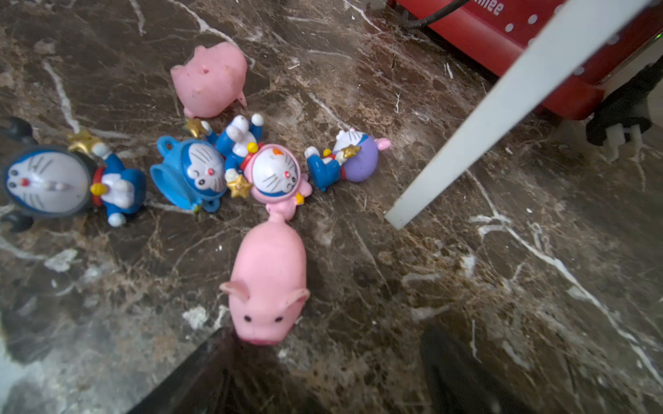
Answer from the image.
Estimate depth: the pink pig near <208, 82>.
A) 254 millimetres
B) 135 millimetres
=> B
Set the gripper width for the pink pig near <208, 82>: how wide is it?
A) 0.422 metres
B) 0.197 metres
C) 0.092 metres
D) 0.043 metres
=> D
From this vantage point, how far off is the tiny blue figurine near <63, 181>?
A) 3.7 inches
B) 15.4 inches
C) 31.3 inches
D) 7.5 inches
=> A
